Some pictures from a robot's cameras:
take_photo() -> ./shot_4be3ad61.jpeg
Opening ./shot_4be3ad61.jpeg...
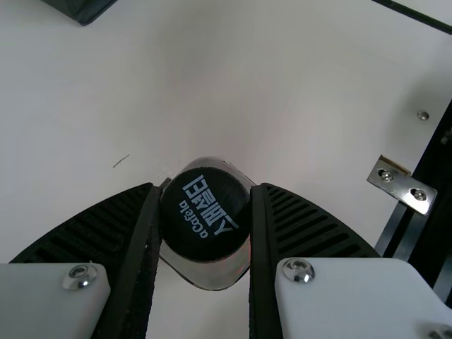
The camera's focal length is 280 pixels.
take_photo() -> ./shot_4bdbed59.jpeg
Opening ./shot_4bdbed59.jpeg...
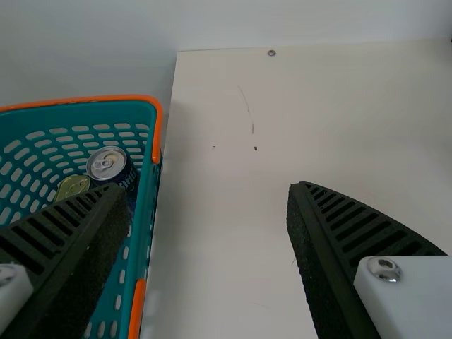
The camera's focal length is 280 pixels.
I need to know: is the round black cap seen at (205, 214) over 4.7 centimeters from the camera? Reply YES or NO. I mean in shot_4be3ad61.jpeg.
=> YES.
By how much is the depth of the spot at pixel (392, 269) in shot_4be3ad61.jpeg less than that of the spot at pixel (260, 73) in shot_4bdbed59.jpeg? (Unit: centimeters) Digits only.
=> 39.6
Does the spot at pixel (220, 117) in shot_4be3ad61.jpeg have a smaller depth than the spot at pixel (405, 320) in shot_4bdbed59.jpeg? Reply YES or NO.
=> NO.
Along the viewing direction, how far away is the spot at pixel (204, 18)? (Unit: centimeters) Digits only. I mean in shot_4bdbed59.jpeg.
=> 45.5
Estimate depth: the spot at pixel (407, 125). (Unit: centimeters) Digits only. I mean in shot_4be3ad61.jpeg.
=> 33.3
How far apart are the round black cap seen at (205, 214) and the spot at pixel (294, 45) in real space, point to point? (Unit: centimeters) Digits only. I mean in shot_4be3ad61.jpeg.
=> 33.3
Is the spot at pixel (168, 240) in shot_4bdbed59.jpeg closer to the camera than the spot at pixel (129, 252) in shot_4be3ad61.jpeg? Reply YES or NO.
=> NO.
